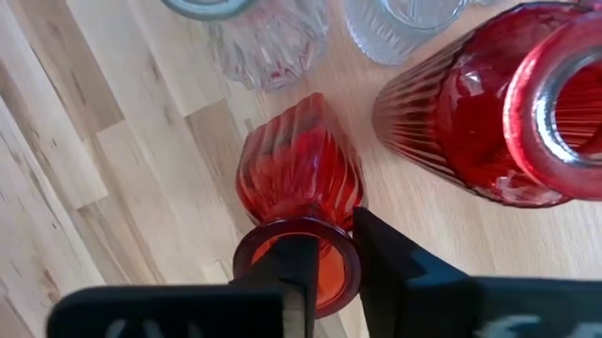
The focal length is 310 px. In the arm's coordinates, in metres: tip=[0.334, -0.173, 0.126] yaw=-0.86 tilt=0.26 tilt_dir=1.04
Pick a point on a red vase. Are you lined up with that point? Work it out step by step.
Red vase: at (487, 114)
Going straight down, the gripper lands at: (336, 221)
Error right in the picture ~ 0.032 m
Error up in the picture ~ 0.034 m
Picture right, in the arm's axes = (cos(yaw), sin(yaw)) = (cos(-0.86), sin(-0.86)) = (0.652, -0.758)
Picture up, in the arm's axes = (-sin(yaw), cos(yaw)) = (0.758, 0.652)
Move = error right * picture right + error up * picture up = 0.032 * (0.652, -0.758) + 0.034 * (0.758, 0.652) = (0.047, -0.002) m
Goal = tip + move = (0.334, -0.173) + (0.047, -0.002) = (0.381, -0.175) m
Distance to move = sqrt(0.047**2 + (-0.002)**2) = 0.047 m
Lined up (within 0.02 m)? 0.047 >= 0.02, so no
